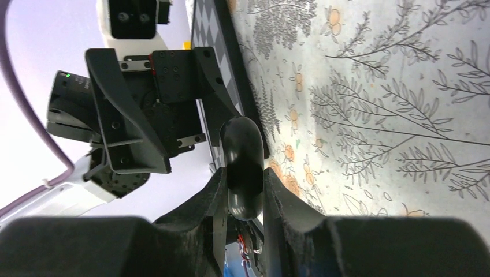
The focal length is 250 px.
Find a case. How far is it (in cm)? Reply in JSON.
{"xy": [242, 156], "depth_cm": 13.9}
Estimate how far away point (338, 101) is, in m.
0.174
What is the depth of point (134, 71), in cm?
22.8
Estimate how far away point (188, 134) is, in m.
0.257
